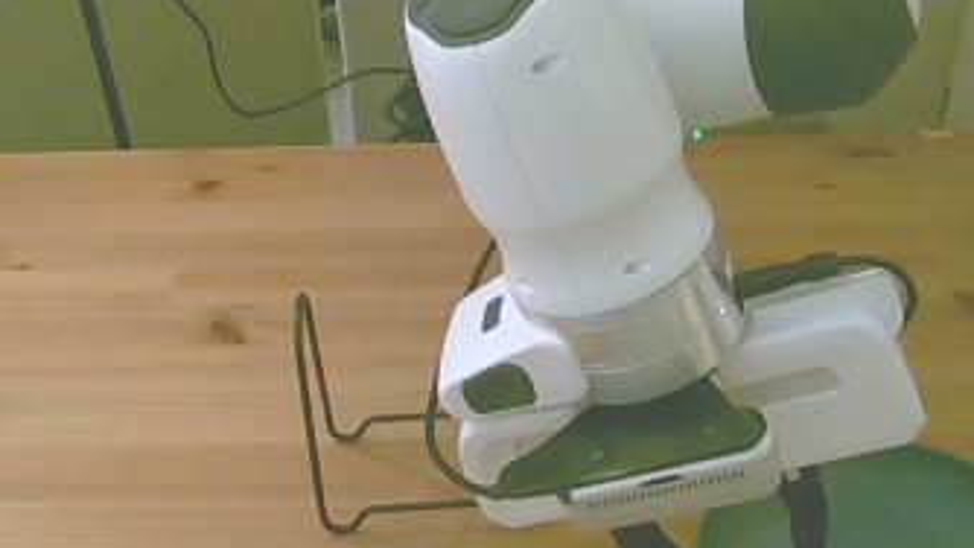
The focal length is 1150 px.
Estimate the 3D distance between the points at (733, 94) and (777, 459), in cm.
15.8
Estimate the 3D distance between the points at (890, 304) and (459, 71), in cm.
20.2
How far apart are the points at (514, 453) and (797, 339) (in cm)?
13.4
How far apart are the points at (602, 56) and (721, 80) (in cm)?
8.3
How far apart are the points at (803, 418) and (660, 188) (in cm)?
13.1
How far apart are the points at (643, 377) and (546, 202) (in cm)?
8.6
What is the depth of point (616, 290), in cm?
42.1
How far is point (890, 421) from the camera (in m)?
0.469
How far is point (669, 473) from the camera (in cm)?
50.1
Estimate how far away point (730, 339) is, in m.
0.451
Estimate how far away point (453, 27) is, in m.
0.387
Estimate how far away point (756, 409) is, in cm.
47.5
